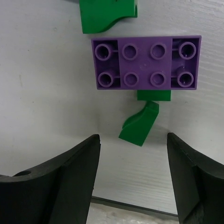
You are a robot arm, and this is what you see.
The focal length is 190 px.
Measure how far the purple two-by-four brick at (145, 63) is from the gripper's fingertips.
around 2.5 in
